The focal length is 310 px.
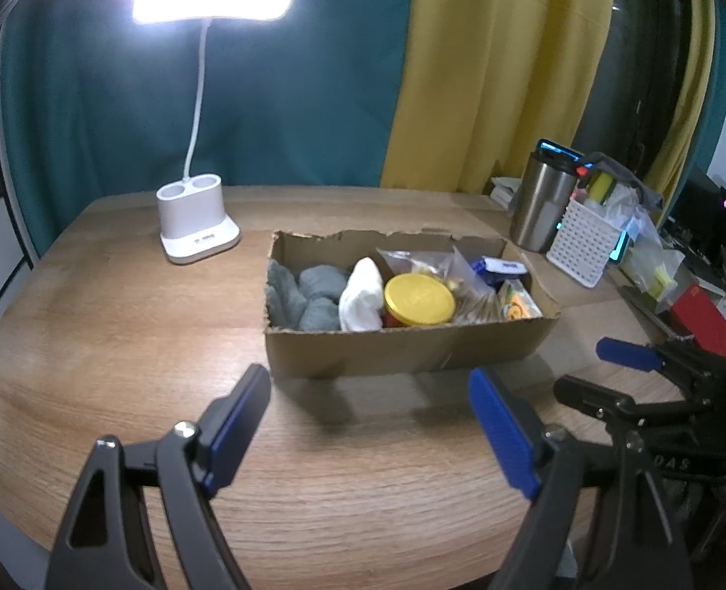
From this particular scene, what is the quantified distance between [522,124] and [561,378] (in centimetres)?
62.6

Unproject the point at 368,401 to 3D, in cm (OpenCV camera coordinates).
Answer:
(0.4, 8.6, 23.6)

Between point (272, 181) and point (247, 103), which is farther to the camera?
point (272, 181)

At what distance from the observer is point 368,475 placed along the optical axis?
0.621 ft

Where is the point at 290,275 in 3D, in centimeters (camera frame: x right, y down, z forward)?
(-6.8, -1.8, 27.9)

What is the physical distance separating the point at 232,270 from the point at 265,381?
0.26m

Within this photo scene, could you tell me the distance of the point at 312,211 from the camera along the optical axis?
46.3cm

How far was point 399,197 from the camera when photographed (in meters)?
0.54

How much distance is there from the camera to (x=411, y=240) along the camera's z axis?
30.2cm

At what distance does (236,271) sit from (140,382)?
0.17 meters

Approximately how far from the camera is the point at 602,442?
0.672ft

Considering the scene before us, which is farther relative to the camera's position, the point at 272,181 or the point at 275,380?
the point at 272,181

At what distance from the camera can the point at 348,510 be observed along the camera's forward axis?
0.17 m

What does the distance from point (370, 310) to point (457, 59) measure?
0.46 meters

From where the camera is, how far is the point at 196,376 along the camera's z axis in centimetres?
22.5

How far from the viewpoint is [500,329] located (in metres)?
0.23

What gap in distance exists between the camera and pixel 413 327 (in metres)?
0.20

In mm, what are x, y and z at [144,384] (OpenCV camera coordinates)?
(-191, 78, 207)

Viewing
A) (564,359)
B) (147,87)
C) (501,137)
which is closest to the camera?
(564,359)

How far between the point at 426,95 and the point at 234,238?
38.7cm

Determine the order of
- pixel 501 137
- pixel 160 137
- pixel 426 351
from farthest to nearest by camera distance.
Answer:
pixel 501 137
pixel 160 137
pixel 426 351

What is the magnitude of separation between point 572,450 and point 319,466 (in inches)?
6.90

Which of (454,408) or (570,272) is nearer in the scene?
(454,408)
